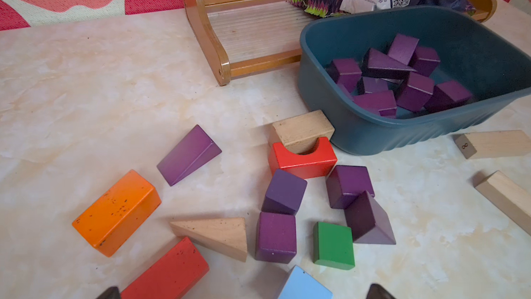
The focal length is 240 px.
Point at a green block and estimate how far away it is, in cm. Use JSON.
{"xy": [332, 245], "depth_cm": 19.9}
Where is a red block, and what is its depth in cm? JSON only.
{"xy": [163, 284], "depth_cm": 17.7}
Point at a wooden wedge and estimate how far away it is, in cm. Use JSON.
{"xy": [213, 236], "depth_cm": 18.4}
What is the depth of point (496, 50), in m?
0.288
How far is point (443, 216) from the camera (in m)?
0.233
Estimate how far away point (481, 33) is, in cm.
29.6
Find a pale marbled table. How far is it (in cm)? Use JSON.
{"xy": [12, 117], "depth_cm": 27.3}
